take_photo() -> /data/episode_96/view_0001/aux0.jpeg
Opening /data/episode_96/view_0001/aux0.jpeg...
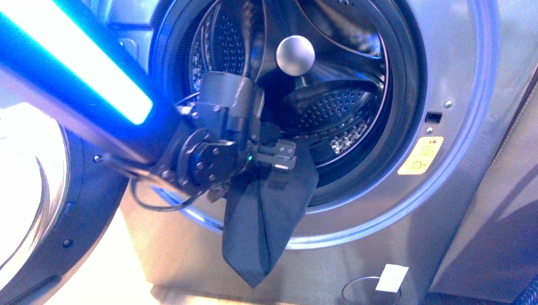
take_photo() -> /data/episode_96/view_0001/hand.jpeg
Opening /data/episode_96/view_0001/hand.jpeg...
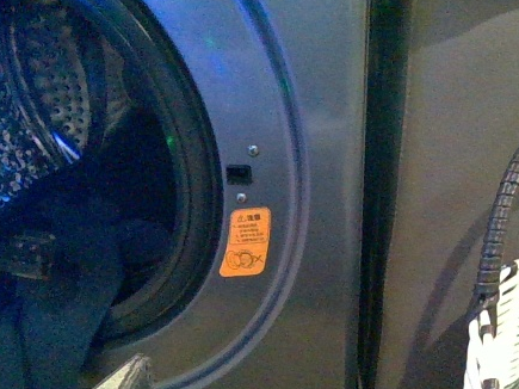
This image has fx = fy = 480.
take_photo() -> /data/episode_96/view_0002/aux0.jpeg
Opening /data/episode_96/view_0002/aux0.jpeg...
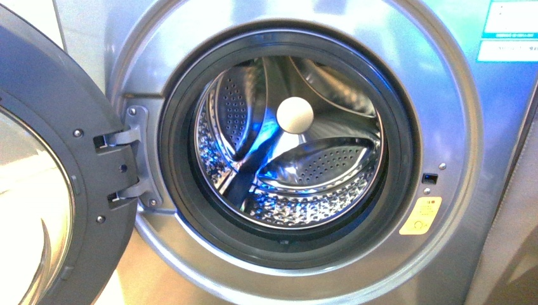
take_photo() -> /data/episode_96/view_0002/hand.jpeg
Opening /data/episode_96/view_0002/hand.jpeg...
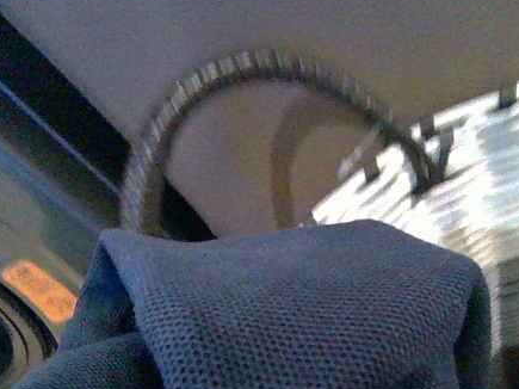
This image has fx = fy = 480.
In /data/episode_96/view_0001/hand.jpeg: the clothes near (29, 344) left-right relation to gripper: left
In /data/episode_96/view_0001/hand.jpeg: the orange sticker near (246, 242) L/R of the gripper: left
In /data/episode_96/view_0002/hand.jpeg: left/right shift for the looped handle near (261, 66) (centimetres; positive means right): -2.1
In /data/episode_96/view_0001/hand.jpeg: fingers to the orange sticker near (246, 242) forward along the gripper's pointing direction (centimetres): 25.1
